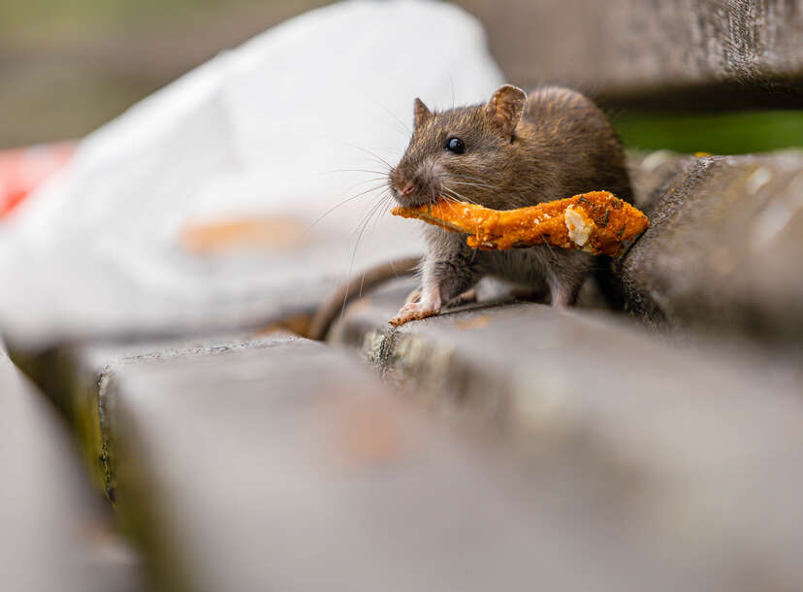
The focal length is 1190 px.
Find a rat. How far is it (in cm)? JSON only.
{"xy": [497, 178], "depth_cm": 38.8}
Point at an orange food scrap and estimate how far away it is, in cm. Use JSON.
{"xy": [541, 222], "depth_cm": 36.2}
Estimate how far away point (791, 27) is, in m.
0.358
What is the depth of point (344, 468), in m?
0.259
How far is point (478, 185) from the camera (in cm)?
38.4
